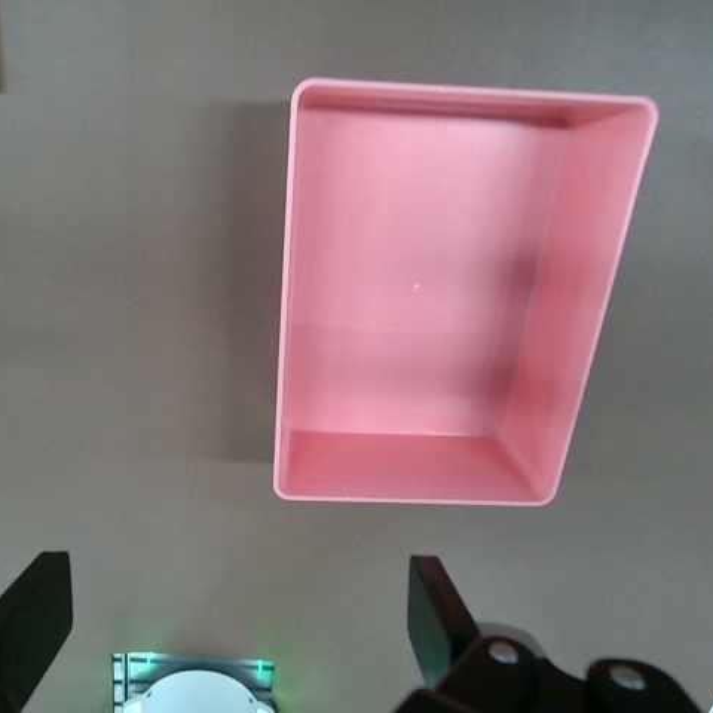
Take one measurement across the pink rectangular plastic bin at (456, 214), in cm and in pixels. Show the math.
Real size ~ 25.1 cm
Edges: (284, 287), (605, 305)
Apparent size = sqrt((605 - 284)**2 + (305 - 287)**2) = 322 px
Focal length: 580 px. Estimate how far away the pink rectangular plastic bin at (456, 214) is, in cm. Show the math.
Depth = focal length * real size / apparent size = 580 * 25.1 / 322 = 45.2 cm
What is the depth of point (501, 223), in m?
0.495
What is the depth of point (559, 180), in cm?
48.1
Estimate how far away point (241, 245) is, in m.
0.499
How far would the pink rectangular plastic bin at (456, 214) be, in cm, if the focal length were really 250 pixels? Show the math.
Depth = focal length * real size / apparent size = 250 * 25.1 / 322 = 19.5 cm
